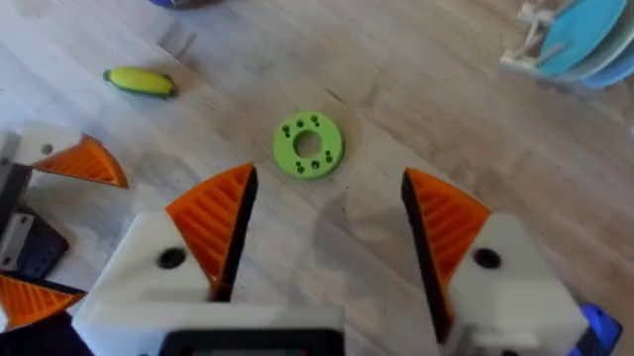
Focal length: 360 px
| est. distance the green holed disc at (308, 145) to the small yellow toy vegetable at (141, 81) | 0.241 m |
| the small yellow toy vegetable aperture needed | 0.036 m |
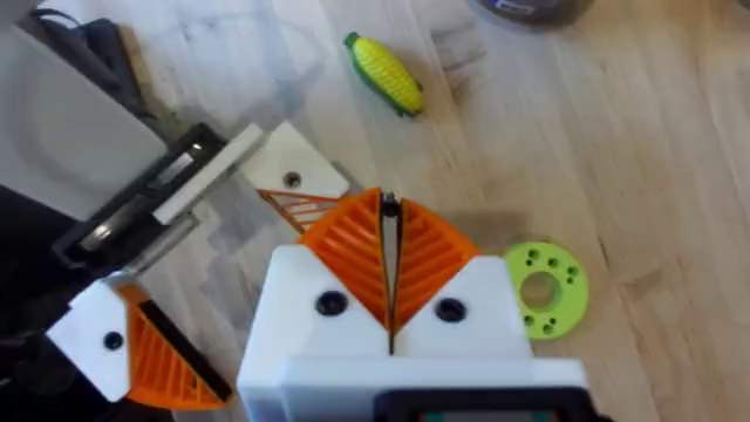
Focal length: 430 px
| est. distance the white holder at (293, 164) to the yellow vegetable at (384, 72) | 0.183 m |
| the yellow vegetable aperture needed | 0.036 m |
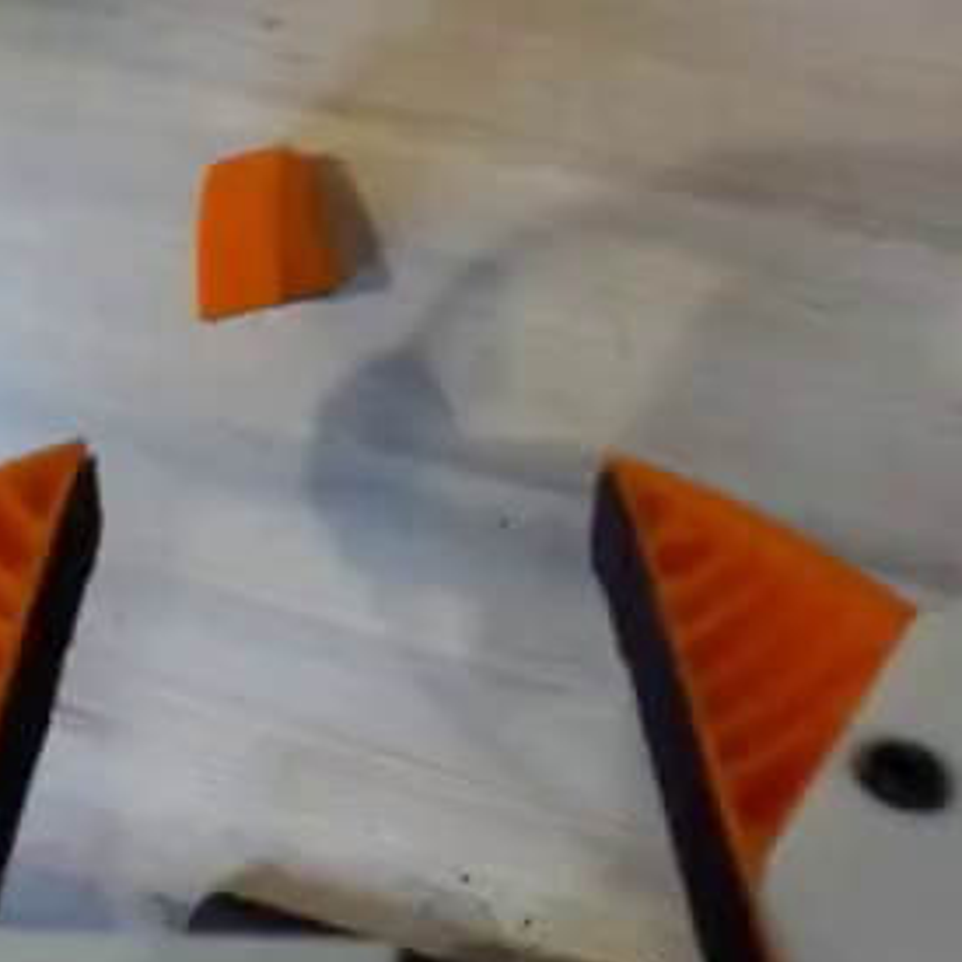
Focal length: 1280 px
| the orange ribbed wedge aperture needed | 0.035 m |
